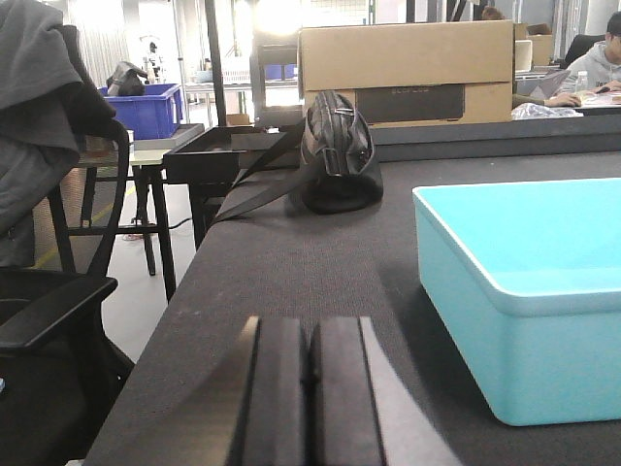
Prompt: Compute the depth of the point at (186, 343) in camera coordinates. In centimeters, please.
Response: Around 43.9 cm

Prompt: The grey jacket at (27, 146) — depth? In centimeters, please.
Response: Around 115.6 cm

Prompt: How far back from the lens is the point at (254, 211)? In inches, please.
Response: Around 32.7 in

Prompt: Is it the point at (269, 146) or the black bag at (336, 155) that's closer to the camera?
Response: The black bag at (336, 155)

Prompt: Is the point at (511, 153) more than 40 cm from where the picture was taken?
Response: Yep

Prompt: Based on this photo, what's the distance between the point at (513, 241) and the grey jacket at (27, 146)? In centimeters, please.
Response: Around 110.9 cm

